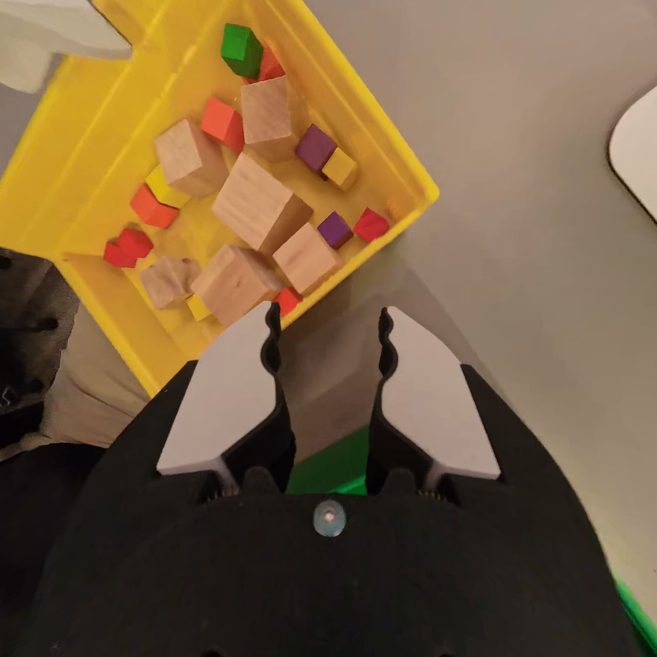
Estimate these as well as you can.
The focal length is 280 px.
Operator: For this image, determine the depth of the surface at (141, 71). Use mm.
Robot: It's about 194 millimetres away.
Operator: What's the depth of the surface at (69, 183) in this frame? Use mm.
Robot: 226 millimetres from the camera.
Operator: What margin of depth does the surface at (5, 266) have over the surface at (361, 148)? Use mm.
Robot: 1179 millimetres farther.
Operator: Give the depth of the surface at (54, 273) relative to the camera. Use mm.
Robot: 1320 millimetres, roughly.
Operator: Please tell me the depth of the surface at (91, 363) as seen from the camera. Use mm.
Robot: It's about 374 millimetres away.
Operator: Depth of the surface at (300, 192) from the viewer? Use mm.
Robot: Roughly 245 millimetres.
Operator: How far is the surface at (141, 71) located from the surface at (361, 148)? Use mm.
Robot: 166 millimetres or so.
